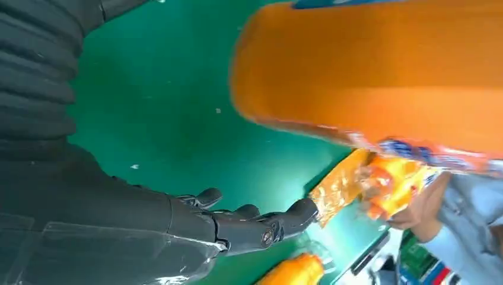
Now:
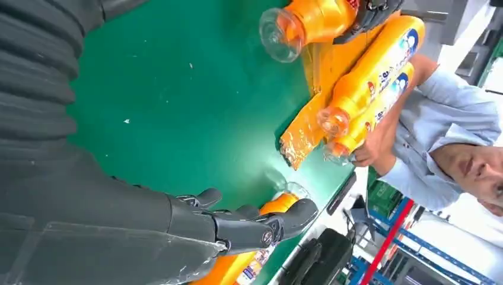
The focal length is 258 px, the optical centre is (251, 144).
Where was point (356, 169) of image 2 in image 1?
[390, 229]
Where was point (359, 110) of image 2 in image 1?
[406, 174]
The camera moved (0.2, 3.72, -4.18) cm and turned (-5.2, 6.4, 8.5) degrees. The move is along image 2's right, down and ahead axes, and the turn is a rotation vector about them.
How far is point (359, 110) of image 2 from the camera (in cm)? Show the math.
Same point in image 1: (406, 174)
Lens distortion: small
Without the rotation = (406, 174) rotated by (5.2, -6.4, -8.5) degrees = (370, 130)
Parallax in y = 130 - 110 = 20 px
Pixels from centre = 130 - 144 = -14 px
Depth = (focal length × move down - pixels from centre × move ahead) / parallax = (258 × 3.72 - (-14) × (-4.18)) / 20 = (959.76 - 58.52) / 20 = 901.24 / 20 = 45.1 cm
